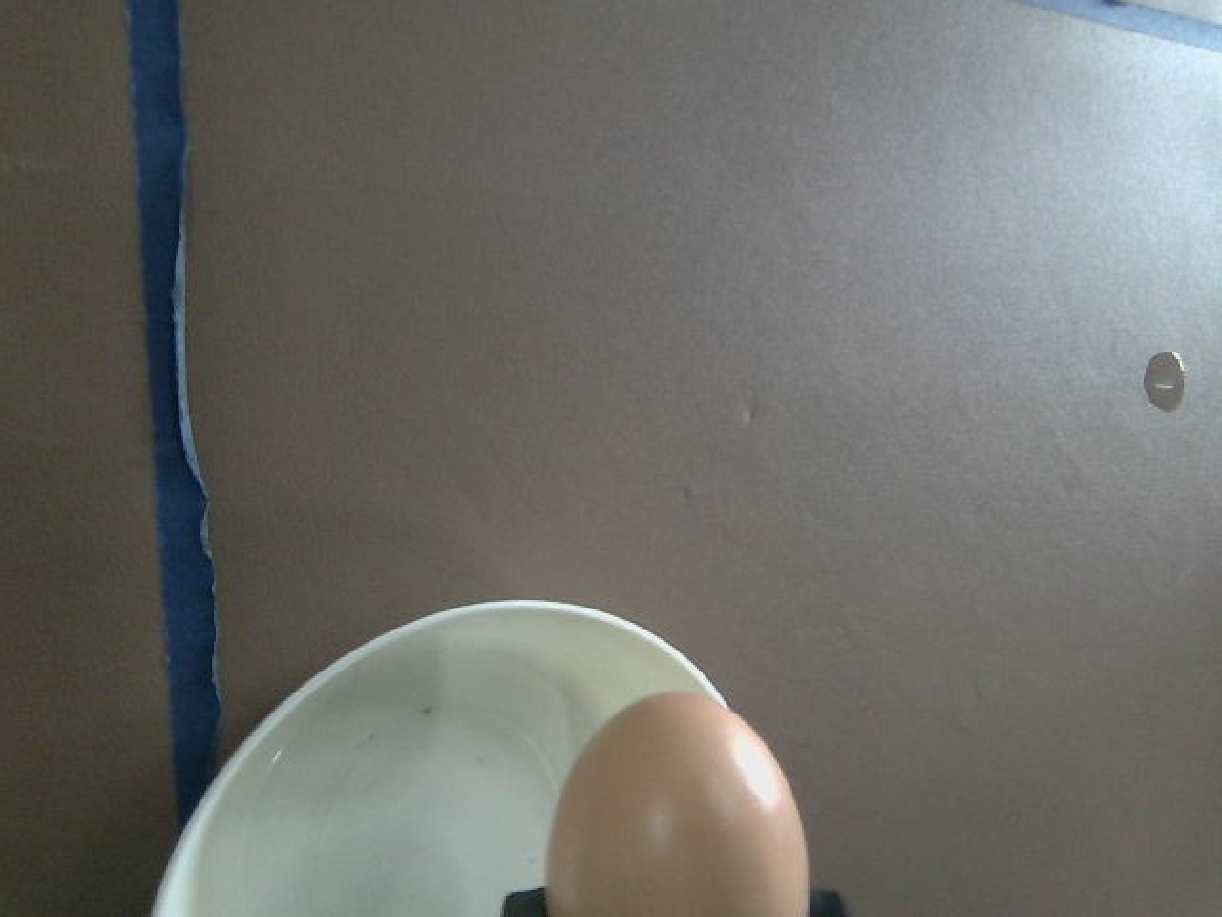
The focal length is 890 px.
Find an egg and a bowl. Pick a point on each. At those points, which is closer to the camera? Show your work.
Egg: pixel (676, 803), depth ≈ 14.2 cm
Bowl: pixel (361, 765), depth ≈ 19.4 cm
Compare the depths: 14.2 < 19.4
Closer: egg
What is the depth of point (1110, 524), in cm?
30.7
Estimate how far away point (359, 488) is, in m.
0.198
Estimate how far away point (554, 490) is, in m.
0.218
